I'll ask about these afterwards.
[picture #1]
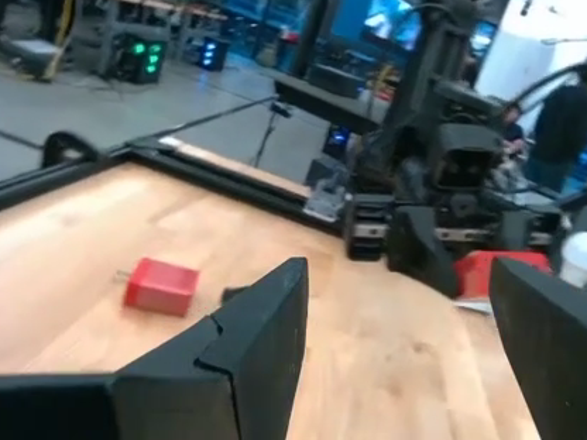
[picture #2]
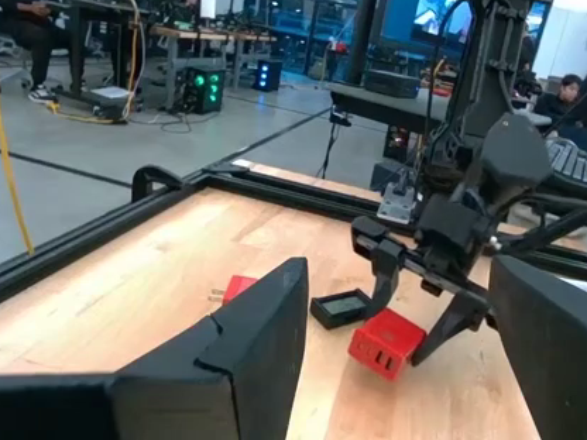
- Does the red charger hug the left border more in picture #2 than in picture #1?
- no
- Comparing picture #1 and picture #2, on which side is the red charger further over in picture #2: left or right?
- right
